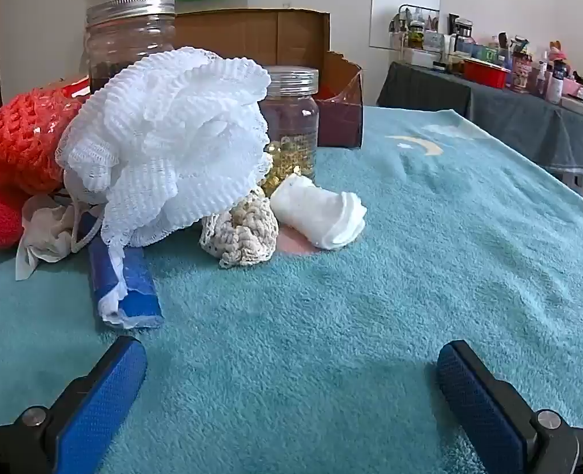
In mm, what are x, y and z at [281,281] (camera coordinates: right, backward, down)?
(-4, -146, 18)

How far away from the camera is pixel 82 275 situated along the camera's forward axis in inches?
5.62

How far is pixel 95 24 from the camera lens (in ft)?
0.497

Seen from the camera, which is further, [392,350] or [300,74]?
[300,74]

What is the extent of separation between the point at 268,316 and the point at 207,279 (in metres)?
0.034

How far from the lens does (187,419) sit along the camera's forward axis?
89 millimetres

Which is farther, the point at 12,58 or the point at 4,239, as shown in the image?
the point at 12,58

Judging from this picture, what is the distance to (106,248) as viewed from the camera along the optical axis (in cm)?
13.2

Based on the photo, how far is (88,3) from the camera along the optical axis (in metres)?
1.067

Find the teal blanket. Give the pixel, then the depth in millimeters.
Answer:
(464, 232), 185 millimeters

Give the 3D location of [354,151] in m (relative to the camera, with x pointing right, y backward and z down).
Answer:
(0.055, -0.303, -0.076)

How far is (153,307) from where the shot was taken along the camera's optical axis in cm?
12.0

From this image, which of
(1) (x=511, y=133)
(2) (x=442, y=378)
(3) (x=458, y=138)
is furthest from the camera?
(1) (x=511, y=133)

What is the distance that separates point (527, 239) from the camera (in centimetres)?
17.8

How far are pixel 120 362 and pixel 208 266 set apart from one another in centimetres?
7.1

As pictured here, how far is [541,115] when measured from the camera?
2.370 feet

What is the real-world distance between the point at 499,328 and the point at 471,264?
4.4cm

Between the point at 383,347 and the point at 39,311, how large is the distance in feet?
0.460
